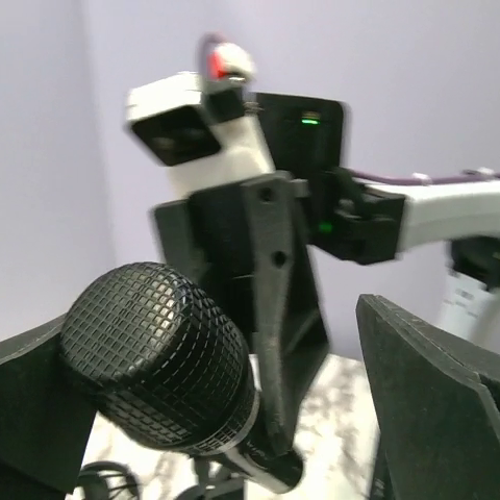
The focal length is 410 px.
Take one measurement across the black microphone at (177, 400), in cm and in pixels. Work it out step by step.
True size ≈ 4.5 cm
Opposite edges: (137, 441), (242, 336)
Size in the image = √((242 - 137)² + (441 - 336)²) = 148 px
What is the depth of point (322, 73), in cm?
73.8
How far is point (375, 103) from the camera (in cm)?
72.7
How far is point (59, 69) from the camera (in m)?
0.82
